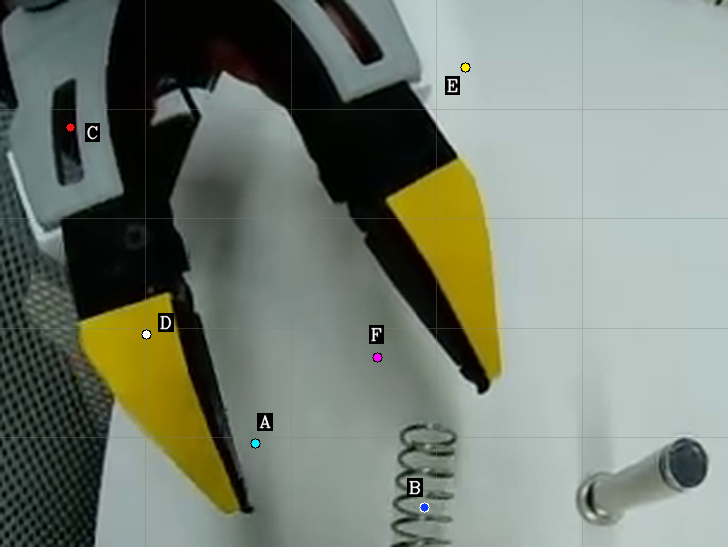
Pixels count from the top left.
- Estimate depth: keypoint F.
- roughly 6.6 inches
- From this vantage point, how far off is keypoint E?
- roughly 10.1 inches
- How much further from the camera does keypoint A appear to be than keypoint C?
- roughly 2.5 inches
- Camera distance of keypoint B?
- roughly 5.4 inches
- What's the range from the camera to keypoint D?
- roughly 3.6 inches
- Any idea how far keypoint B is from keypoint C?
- roughly 5.4 inches
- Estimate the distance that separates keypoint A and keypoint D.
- roughly 3.0 inches
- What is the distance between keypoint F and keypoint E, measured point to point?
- roughly 6.9 inches
